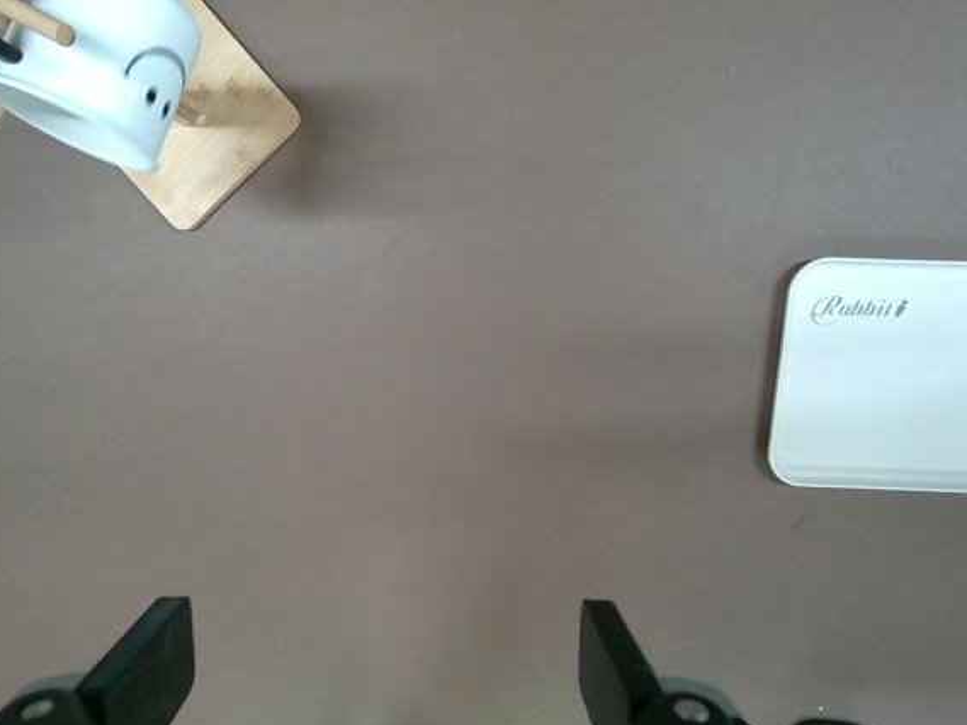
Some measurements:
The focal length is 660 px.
measured fingertip distance to the cup at (104, 94)	313 millimeters
